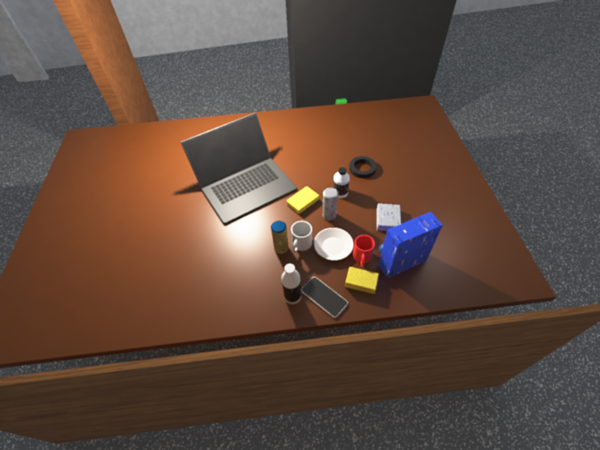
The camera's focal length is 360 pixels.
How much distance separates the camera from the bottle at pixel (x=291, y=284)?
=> 1.08 m
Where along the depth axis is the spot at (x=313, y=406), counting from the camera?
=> 1.48 m
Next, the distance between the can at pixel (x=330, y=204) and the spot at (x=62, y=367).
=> 1.47 m
